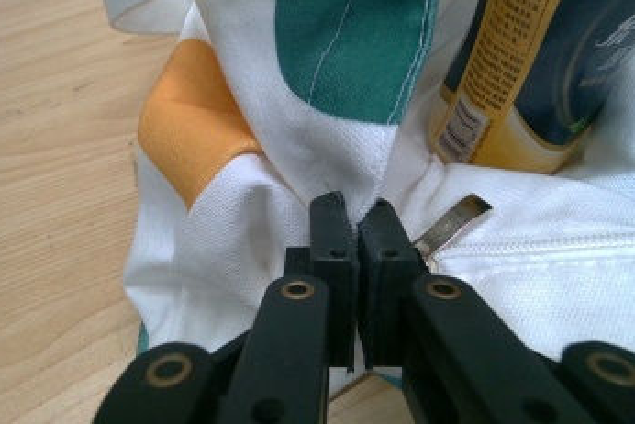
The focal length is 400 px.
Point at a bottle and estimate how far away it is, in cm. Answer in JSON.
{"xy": [523, 85], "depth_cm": 12.5}
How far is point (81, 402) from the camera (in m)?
0.145
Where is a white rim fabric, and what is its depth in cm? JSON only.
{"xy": [367, 180], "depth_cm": 9.5}
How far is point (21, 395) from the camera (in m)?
0.148
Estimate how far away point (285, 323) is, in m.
0.063
